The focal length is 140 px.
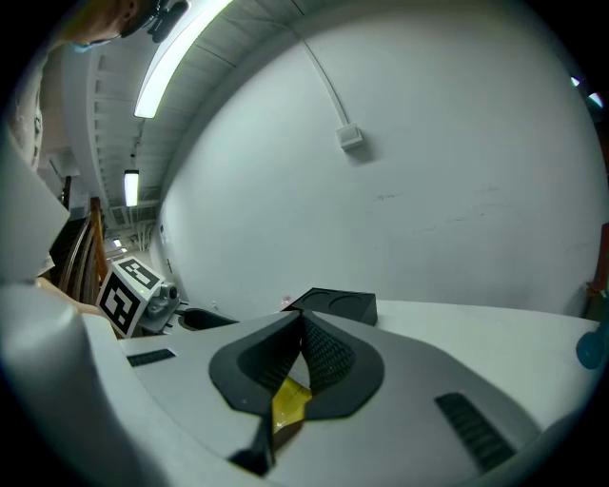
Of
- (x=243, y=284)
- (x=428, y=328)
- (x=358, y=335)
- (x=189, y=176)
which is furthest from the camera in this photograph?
(x=189, y=176)

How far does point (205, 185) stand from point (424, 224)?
1.552 metres

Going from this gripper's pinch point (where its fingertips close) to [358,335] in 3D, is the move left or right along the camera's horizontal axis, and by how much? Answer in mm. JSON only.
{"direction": "right", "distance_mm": 37}

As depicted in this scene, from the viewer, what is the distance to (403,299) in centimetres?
52.2

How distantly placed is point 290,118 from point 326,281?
84.4cm

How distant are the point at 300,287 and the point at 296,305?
413 millimetres

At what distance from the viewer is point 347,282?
2.078ft

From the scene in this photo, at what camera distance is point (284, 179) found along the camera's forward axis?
68.7 centimetres

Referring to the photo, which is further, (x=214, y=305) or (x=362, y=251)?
(x=214, y=305)

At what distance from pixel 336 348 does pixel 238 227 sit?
100.7 centimetres

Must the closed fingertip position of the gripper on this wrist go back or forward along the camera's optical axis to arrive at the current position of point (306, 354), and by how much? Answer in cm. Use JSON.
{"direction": "back", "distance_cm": 1.8}

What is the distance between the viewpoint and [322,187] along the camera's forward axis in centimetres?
60.5

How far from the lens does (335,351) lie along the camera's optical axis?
0.066m

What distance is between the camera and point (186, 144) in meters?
1.233

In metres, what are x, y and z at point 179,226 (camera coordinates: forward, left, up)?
(1.652, 1.788, 0.211)

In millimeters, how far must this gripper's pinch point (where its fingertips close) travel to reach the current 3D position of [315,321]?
24

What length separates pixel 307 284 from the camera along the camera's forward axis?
74.6 cm

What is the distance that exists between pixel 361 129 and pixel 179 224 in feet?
7.582

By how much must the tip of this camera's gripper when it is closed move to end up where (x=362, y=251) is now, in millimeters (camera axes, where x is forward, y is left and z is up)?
(470, -243, 12)

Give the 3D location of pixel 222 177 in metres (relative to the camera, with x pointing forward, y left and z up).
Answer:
(0.939, 0.625, 0.483)

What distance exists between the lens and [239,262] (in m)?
1.015

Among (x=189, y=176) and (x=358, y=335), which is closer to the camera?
(x=358, y=335)

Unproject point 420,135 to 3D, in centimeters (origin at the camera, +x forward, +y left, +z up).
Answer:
(37.3, -42.3, 39.2)

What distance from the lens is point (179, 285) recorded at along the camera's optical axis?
2.444 metres

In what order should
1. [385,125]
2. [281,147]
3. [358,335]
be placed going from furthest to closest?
[281,147]
[385,125]
[358,335]

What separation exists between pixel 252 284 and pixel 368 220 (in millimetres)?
874

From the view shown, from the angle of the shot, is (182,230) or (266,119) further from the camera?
(182,230)
